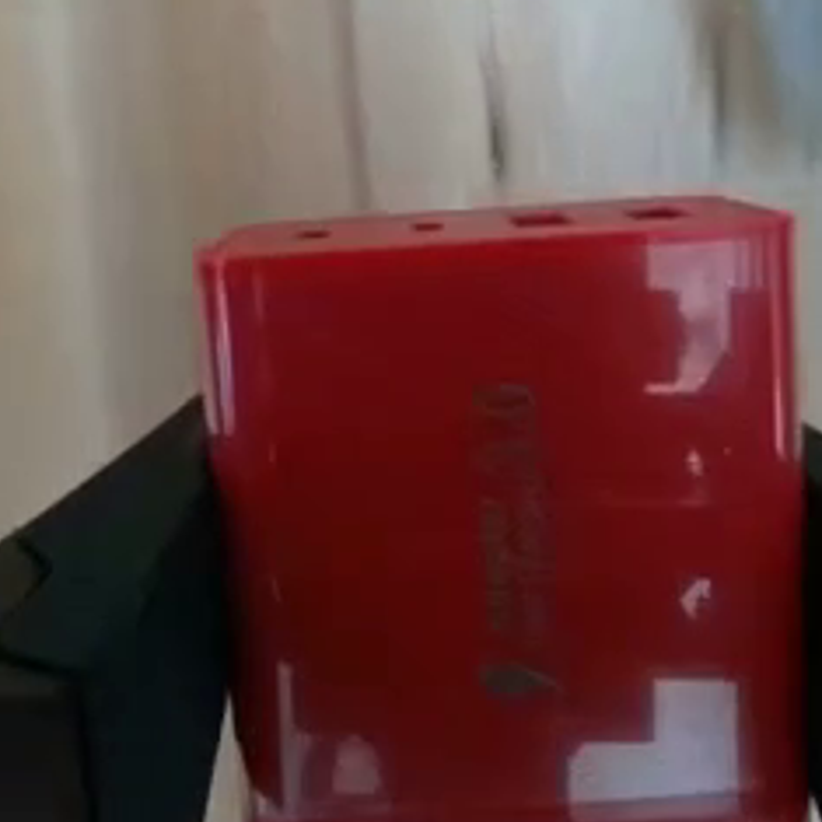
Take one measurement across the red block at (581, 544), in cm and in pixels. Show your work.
Physical span ≈ 4.1 cm
Edge pixels: (229, 558), (798, 536)
Apparent span = √((798 − 229)² + (558 − 536)²) = 569 px
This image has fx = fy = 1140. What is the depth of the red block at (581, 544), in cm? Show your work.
Depth = focal length × physical span ÷ apparent span = 1140 × 4.1 ÷ 569 = 8.2 cm
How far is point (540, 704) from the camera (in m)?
0.083
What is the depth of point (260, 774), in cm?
8.5
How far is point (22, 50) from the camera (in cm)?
13.1
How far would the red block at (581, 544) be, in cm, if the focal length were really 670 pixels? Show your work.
Depth = focal length × physical span ÷ apparent span = 670 × 4.1 ÷ 569 = 4.8 cm
